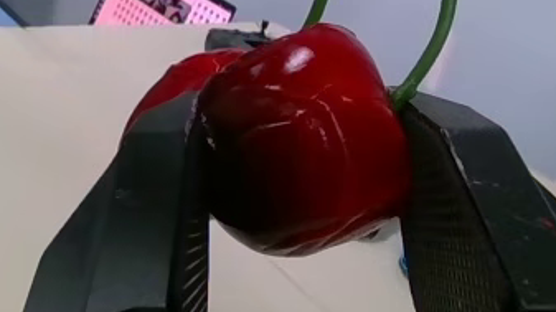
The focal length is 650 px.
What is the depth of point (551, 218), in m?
0.065
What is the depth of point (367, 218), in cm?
8.2
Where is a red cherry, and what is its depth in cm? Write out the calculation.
Pixel: (309, 152)
Endpoints: (261, 47), (333, 244)
Size in the image = sqrt((333 - 261)**2 + (244 - 47)**2) = 210 px
Real size ~ 2.8 cm
Depth = focal length * real size / size in the image = 650 * 2.8 / 210 = 8.7 cm
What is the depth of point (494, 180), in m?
0.069
